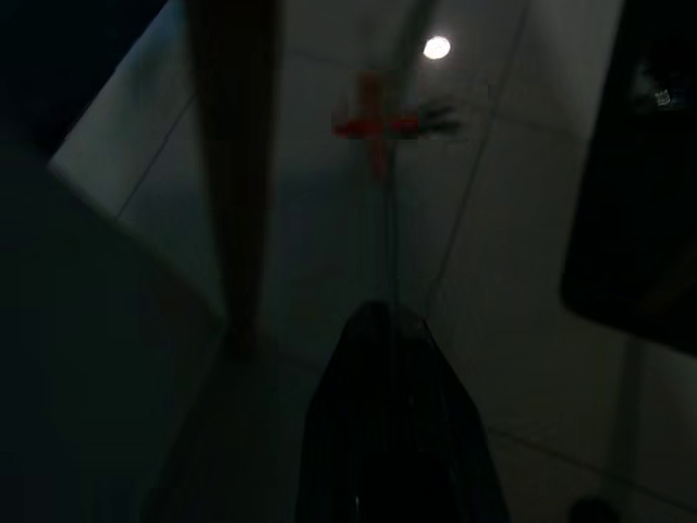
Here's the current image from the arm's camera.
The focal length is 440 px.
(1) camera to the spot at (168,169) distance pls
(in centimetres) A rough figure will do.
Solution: 83 centimetres from the camera.
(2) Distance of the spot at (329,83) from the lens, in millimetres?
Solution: Somewhere near 885 millimetres.
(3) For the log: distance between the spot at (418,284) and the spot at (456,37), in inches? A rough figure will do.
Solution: They're about 22 inches apart.
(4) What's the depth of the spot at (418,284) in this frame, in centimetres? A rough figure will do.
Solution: Maybe 76 centimetres.
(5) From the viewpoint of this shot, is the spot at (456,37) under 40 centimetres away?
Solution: no
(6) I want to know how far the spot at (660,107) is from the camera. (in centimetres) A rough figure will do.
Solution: Depth: 86 centimetres.
